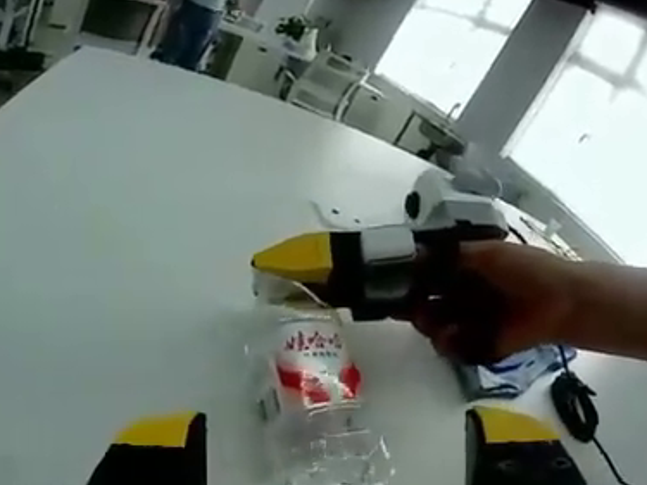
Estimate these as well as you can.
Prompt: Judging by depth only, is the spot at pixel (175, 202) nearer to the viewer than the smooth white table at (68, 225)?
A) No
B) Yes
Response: A

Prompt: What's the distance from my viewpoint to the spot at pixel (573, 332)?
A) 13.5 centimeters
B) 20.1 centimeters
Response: B

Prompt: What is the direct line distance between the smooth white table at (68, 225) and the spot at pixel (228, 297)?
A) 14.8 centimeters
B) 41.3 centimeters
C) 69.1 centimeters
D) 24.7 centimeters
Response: A

